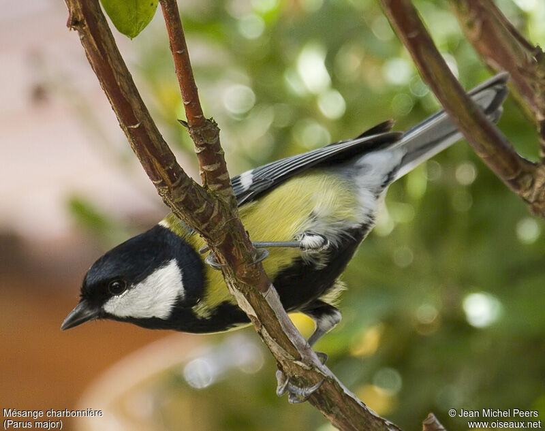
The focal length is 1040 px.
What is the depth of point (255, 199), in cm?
28.9
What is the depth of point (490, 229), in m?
0.346
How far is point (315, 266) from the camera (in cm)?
27.8
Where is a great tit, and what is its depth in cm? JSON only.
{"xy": [279, 223], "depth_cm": 28.0}
